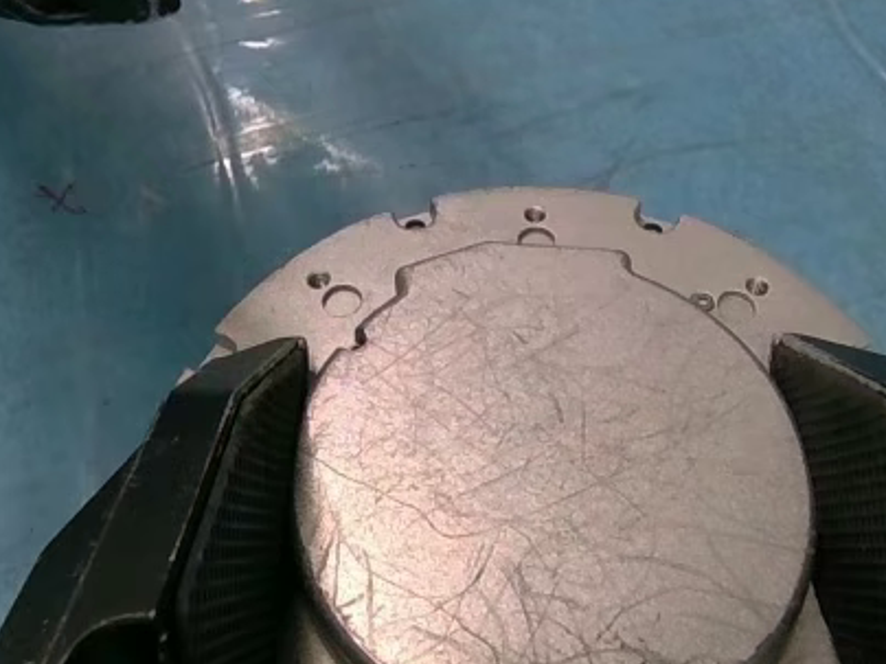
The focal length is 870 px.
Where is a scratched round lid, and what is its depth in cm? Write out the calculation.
Pixel: (555, 507)
Opposite edges: (307, 566), (779, 401)
Size in the image = √((779 - 307)² + (566 - 401)²) = 500 px
Physical size ≈ 5.1 cm
Distance = focal length · physical size / size in the image = 870 · 5.1 / 500 = 8.9 cm
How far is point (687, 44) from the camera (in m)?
0.203
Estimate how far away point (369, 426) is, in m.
0.089
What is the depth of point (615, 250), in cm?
10.6
